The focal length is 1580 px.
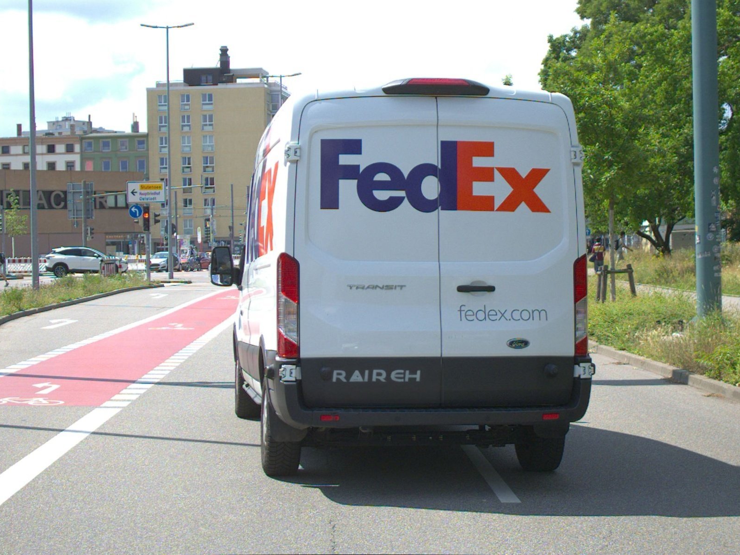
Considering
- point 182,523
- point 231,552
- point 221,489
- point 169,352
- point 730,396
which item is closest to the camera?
point 231,552

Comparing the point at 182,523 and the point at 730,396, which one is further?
the point at 730,396

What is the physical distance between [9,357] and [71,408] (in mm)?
7456

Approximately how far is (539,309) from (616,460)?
2.50 meters

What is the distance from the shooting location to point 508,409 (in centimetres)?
938

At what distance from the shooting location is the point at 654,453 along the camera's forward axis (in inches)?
474

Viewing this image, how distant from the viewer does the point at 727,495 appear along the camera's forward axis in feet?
32.8

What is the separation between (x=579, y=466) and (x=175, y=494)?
8.52ft

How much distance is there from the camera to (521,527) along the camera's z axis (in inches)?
347

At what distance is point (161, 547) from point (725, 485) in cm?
405

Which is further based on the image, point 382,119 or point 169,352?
point 169,352

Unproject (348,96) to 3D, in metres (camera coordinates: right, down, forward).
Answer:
(-0.12, -1.07, 9.41)

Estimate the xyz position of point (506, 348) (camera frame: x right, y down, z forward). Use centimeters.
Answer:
(80, 41, 934)

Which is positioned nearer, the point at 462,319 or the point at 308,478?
the point at 462,319

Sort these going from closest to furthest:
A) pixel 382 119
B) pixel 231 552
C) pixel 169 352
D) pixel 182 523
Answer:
pixel 231 552
pixel 182 523
pixel 382 119
pixel 169 352

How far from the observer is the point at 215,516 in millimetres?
9090

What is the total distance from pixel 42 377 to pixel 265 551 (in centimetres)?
1126

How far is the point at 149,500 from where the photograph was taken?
9608 mm

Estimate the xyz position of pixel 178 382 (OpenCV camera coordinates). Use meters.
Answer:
(-2.20, 1.20, 18.17)

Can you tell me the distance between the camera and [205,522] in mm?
8842

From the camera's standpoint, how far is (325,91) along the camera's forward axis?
30.8 ft

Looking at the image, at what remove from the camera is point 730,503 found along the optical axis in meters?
9.70

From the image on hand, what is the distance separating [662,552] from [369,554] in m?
1.51
